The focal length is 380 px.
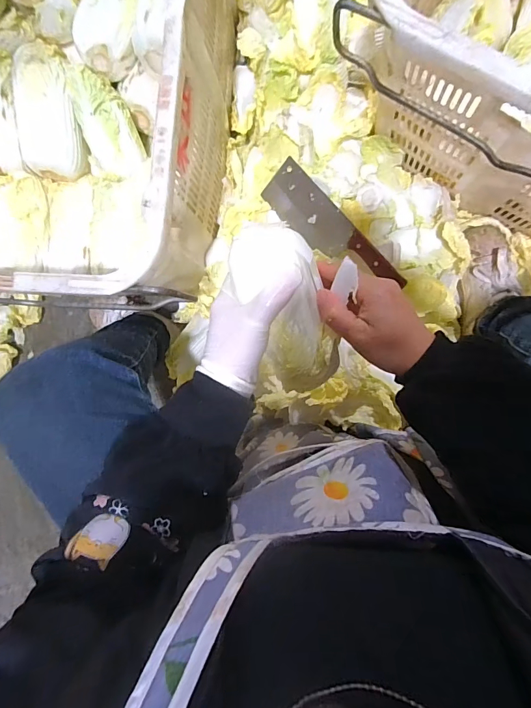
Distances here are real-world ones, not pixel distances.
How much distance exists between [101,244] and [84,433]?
32.8 centimetres

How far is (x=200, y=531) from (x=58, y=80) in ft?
2.109

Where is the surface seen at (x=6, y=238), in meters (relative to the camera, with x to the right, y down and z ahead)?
(-0.402, -0.180, 0.587)

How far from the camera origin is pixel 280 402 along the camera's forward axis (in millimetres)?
557

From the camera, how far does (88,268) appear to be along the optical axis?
1.980ft

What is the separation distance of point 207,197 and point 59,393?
38.5cm

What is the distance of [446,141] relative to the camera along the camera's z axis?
0.522 meters

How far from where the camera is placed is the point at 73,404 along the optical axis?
0.376 meters

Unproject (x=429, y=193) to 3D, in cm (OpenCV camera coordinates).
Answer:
(27.1, -26.5, 62.4)

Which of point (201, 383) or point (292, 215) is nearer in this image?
point (201, 383)

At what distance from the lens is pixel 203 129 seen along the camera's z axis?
1.803 feet

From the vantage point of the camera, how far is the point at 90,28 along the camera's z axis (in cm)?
52.4

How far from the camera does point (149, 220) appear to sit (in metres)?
0.419

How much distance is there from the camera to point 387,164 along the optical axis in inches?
24.95

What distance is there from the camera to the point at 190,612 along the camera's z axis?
0.556 feet

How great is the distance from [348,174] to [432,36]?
0.935 ft

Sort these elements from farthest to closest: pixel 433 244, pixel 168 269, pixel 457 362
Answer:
pixel 433 244 > pixel 168 269 > pixel 457 362

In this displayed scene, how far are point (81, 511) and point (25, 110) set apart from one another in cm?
58.2

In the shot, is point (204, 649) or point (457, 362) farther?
point (457, 362)

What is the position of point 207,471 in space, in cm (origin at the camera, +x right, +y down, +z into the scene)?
(-4.4, 9.0, 29.0)

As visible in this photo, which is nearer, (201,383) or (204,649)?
(204,649)

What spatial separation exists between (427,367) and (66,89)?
632 millimetres

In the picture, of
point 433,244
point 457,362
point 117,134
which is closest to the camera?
point 457,362
